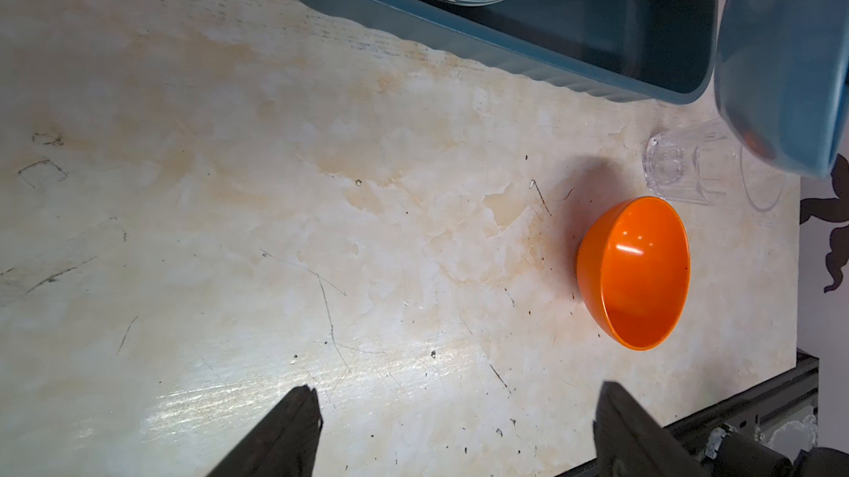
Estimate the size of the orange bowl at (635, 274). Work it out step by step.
Physical span ≈ 11.5 cm
Edge pixels: (616, 205), (656, 345)
Span in the image = √((656 - 616)² + (345 - 205)²) = 146 px
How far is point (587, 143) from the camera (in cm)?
34.5
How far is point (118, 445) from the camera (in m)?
0.185
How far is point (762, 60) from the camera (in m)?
0.157
